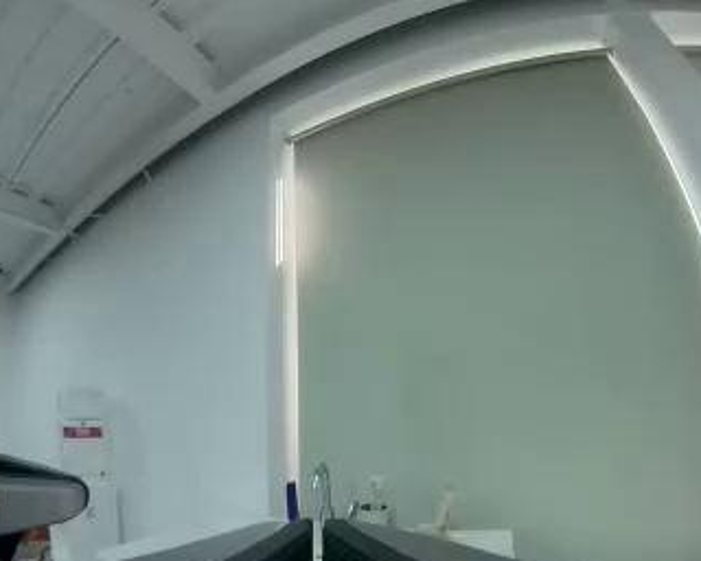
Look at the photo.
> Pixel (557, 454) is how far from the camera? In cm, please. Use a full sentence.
From where the picture was taken, pixel (557, 454) is about 77 centimeters away.
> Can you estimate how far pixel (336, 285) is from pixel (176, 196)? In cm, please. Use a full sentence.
distance from pixel (176, 196) to pixel (336, 285) is roughly 113 centimeters
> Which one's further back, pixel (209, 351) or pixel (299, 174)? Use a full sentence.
Comparing pixel (209, 351) with pixel (299, 174), the object at greater depth is pixel (299, 174).
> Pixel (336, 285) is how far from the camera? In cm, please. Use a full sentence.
In camera coordinates, pixel (336, 285) has a depth of 126 centimeters.
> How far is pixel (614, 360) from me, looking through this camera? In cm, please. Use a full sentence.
From the lens, pixel (614, 360) is about 81 centimeters away.
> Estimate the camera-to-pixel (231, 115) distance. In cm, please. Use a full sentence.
Relative to the camera, pixel (231, 115) sits at a depth of 174 centimeters.
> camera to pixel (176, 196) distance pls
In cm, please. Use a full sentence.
The camera is separated from pixel (176, 196) by 171 centimeters.
